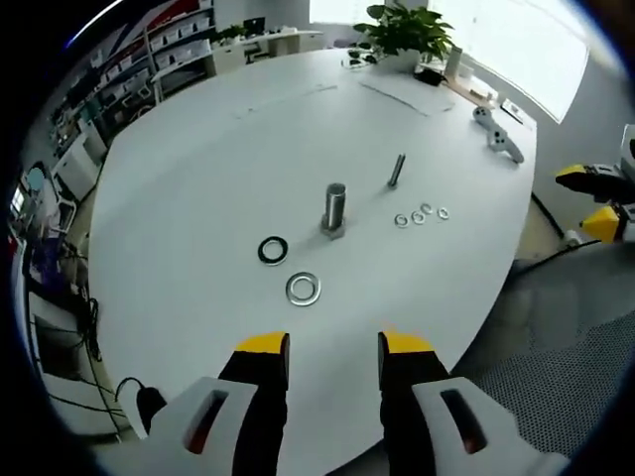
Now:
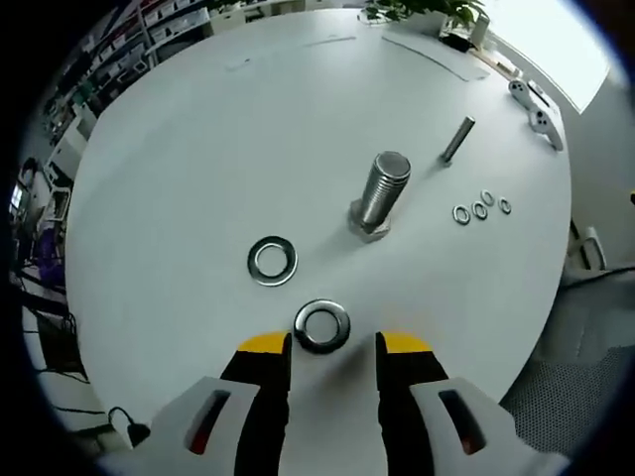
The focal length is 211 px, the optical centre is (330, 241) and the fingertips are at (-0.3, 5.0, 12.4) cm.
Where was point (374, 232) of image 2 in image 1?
[334, 233]
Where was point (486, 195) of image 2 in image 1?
[425, 207]
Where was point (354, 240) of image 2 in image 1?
[324, 238]
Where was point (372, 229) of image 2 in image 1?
[333, 231]
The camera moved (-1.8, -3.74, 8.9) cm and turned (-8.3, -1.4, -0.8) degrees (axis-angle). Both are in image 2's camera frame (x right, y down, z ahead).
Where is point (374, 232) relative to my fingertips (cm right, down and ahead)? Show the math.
Match in image 1: (334, 233)
Lens distortion: small
With the camera's turn undone = (334, 233) rotated by (8.3, 1.4, 0.8) degrees = (340, 202)
Parallax in x = 340 - 374 = -34 px
Pixels from centre = 340 - 330 = 10 px
Depth = (focal length * move right - pixels from centre * move ahead) / parallax = (211 * (-1.8) - 10 * 8.9) / (-34) = (-379.8 - 89) / (-34) = -468.8 / (-34) = 13.8 cm
Right of the camera = (x - centre x) * depth / focal length = (374 - 330) * 13.8 / 211 = 2.9 cm
Down from the camera = (y - centre y) * depth / focal length = (232 - 241) * 13.8 / 211 = -0.6 cm
Offset = (right, down, depth) - fingertips = (2.9, -0.6, 13.8) - (-0.3, 5.0, 12.4) = (3.2, -5.6, 1.4) cm
Between the fingers? no
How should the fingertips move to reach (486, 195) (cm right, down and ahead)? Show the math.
Match in image 1: (425, 207)
Lens distortion: too large to triangulate
Estimated depth ~ 16.8 cm
Right of the camera ~ 16.0 cm
Down from the camera ~ -4.7 cm
Offset = (right, down, depth) - fingertips = (16.0, -4.7, 16.8) - (-0.3, 5.0, 12.4) = (16.3, -9.7, 4.4) cm
Between the fingers? no
